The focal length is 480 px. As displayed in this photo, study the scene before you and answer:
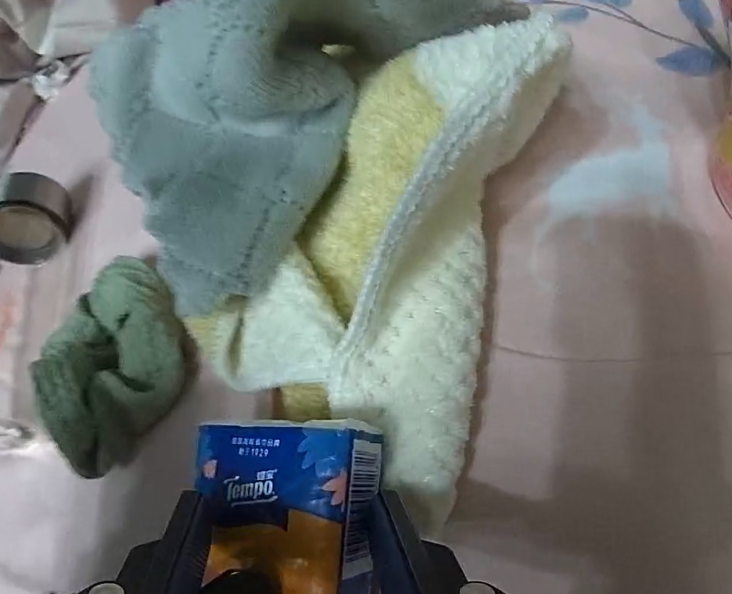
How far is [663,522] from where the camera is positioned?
0.095 meters

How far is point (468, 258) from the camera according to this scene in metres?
0.132

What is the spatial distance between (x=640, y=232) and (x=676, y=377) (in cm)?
4.6

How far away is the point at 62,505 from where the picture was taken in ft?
0.575

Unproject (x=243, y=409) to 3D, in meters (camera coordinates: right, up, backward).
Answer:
(-0.042, -0.038, -0.158)

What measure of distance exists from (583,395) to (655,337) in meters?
0.028

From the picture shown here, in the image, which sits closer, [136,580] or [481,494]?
[136,580]

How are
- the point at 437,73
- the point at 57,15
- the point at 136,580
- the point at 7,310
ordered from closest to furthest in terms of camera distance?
the point at 136,580, the point at 437,73, the point at 7,310, the point at 57,15

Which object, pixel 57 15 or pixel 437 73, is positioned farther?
pixel 57 15

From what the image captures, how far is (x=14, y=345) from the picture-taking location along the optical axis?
24.8cm

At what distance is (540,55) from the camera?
0.304 feet

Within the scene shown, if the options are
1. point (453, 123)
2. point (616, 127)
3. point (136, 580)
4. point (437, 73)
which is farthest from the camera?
point (616, 127)

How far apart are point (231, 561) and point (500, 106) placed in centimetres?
12.4

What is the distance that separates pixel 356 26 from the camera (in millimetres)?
139

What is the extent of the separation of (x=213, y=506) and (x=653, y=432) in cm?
11.6

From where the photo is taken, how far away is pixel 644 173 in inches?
5.49

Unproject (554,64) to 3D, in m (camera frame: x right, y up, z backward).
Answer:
(0.044, 0.054, -0.096)

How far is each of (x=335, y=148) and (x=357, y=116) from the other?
0.014 meters

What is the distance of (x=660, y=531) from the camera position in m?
0.095

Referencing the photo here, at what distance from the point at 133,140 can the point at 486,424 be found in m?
0.154

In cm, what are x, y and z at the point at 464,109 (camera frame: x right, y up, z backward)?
(2.3, 4.3, -10.3)

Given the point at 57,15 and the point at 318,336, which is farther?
the point at 57,15

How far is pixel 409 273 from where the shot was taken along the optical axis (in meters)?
0.128
